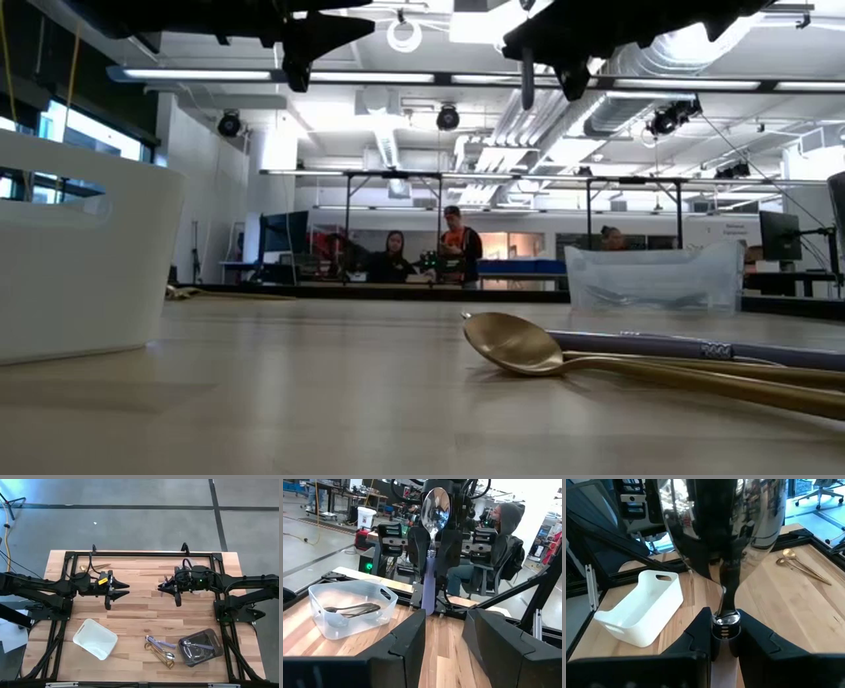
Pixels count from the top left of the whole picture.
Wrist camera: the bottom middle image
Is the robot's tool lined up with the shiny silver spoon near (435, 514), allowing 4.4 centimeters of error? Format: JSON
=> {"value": false}
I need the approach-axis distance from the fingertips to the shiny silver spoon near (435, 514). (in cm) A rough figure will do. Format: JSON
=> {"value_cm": 15}
